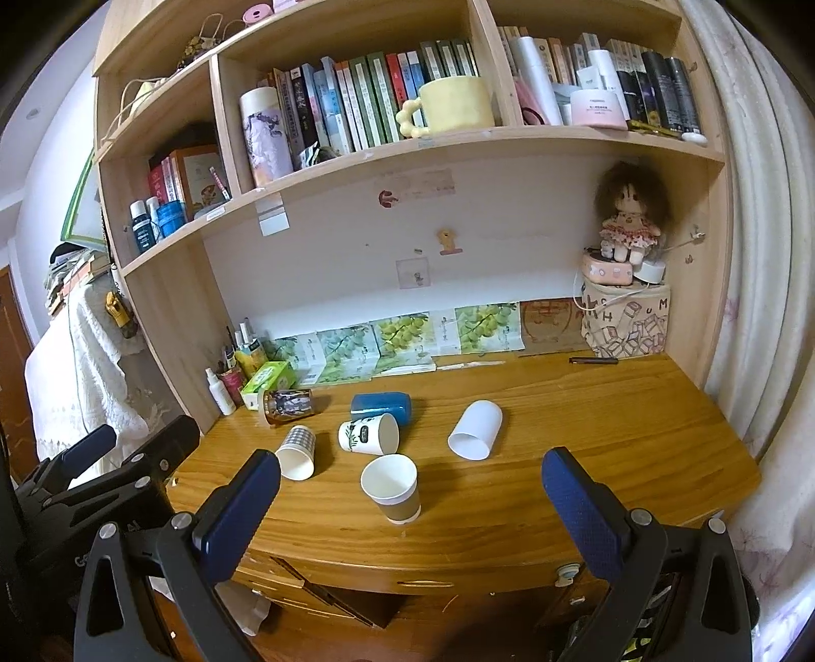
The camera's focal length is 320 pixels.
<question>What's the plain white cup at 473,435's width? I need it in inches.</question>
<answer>approximately 2.4 inches</answer>
